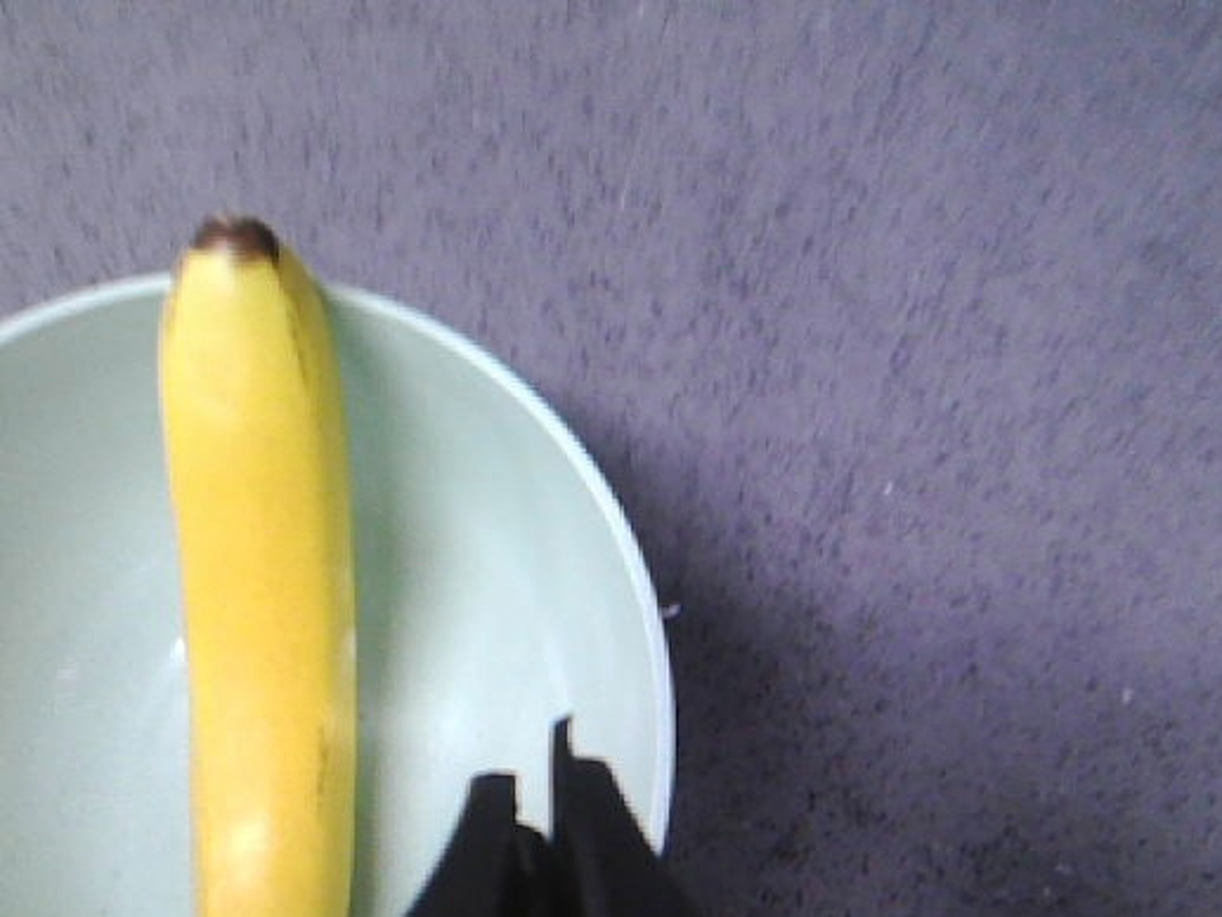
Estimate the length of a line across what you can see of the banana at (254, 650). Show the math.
Physical size ≈ 3.6 cm
Edges: (187, 655), (352, 643)
Size in pixels = √((352 - 187)² + (655 - 643)²) = 165 px
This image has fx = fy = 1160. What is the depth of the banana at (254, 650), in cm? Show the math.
Depth = focal length × physical size / size in pixels = 1160 × 3.6 / 165 = 25.3 cm
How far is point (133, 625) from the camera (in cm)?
31.8
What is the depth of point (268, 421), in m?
0.239
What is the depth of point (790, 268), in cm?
35.9
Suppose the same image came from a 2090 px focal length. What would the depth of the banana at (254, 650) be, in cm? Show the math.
Depth = focal length × physical size / size in pixels = 2090 × 3.6 / 165 = 45.6 cm
